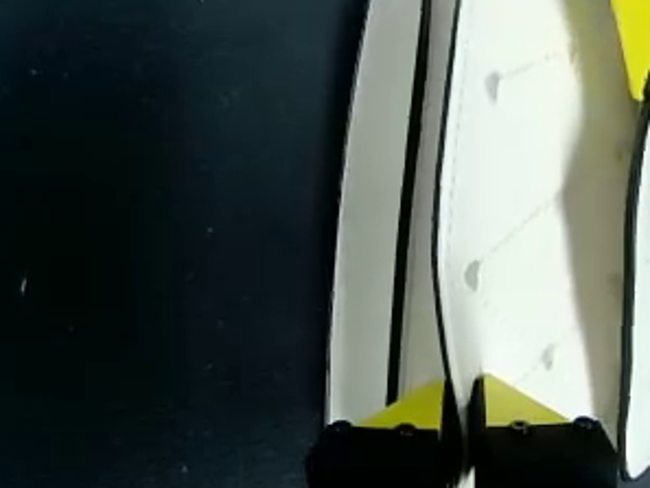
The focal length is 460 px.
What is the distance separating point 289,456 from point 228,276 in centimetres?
5.8

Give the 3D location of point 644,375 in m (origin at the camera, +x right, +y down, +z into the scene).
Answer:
(0.102, 0.047, 0.122)

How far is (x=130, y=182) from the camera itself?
125 mm

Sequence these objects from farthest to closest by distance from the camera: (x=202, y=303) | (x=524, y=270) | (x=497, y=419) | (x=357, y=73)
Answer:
(x=357, y=73) > (x=202, y=303) > (x=524, y=270) > (x=497, y=419)

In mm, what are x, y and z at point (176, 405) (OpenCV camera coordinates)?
(-46, 46, 125)

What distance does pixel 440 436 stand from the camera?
8.5 cm

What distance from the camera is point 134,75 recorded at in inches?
4.97

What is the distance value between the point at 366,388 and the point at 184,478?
64 mm

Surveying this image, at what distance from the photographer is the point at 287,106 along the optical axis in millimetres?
145

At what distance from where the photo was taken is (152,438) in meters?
0.121

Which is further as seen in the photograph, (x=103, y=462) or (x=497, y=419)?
(x=103, y=462)

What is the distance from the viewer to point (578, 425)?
0.253ft

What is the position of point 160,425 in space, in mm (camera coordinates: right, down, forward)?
(-51, 52, 123)

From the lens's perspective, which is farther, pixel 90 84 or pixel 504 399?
pixel 90 84

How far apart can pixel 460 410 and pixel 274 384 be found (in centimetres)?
6.0

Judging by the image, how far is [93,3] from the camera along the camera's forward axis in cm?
12.0

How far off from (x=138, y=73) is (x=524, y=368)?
0.455 ft

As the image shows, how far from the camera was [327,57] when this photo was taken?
5.93 inches

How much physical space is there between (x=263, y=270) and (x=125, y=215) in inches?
1.75

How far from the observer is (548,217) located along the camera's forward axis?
0.369 ft

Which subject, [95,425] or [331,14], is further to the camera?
[331,14]

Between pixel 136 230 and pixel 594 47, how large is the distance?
151mm

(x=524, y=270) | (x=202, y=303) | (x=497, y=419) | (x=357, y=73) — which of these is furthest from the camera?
(x=357, y=73)
